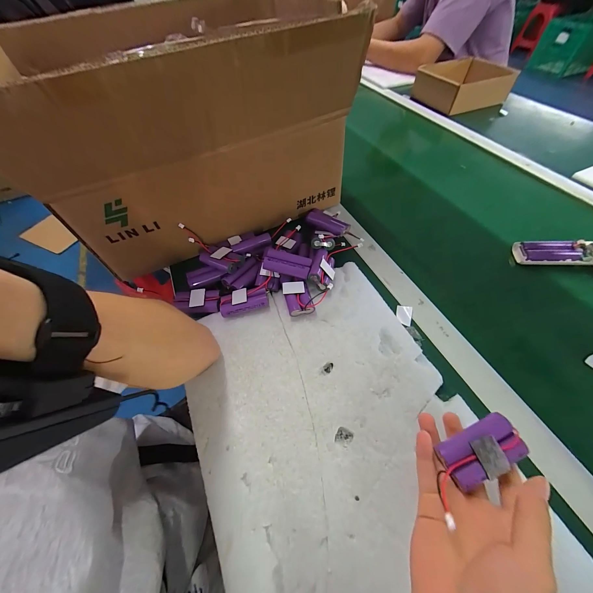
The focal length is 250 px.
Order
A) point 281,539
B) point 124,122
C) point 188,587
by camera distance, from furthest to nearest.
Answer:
1. point 188,587
2. point 124,122
3. point 281,539

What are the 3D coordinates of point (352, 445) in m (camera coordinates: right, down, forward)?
(0.059, 0.156, 0.265)

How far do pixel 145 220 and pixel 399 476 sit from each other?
0.425 m

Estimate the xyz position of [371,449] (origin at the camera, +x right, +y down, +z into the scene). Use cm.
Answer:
(7.7, 15.7, 26.0)

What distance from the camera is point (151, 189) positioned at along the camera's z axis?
0.318 metres

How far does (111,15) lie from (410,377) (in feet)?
2.060

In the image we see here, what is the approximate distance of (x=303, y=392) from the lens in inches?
11.60

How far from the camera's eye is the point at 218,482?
9.78 inches

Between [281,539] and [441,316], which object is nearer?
[281,539]

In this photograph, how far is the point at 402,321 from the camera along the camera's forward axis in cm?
34.7

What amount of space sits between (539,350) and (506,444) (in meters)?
0.249

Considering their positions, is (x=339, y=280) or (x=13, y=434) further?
(x=339, y=280)

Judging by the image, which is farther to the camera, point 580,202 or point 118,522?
point 580,202

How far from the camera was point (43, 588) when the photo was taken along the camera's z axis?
0.517 ft

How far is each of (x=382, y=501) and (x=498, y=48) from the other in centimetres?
137.6

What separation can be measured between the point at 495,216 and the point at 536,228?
79 millimetres

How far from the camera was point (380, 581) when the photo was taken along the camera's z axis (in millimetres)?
207

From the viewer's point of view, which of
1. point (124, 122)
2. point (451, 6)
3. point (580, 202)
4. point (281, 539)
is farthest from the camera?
point (451, 6)

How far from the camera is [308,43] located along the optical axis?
0.256m

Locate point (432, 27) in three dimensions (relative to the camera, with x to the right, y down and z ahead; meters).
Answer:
(0.455, -0.902, 0.850)

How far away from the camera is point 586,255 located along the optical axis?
0.372 meters

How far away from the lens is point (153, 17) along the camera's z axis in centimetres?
37.1

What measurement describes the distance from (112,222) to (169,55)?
203mm
